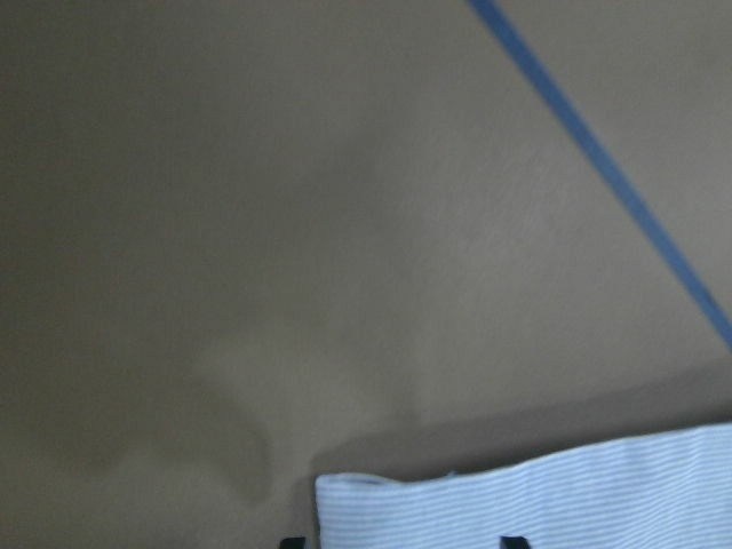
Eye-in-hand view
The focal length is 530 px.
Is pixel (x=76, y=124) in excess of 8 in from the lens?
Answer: no
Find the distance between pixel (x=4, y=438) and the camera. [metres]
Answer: Looks like 0.137 m.
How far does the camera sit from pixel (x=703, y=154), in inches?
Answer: Somewhere near 9.1 in.
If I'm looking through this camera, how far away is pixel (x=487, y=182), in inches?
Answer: 7.5 in from the camera.
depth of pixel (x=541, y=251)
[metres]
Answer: Its depth is about 0.202 m.
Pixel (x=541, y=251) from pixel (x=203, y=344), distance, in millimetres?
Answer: Straight line: 127 mm.
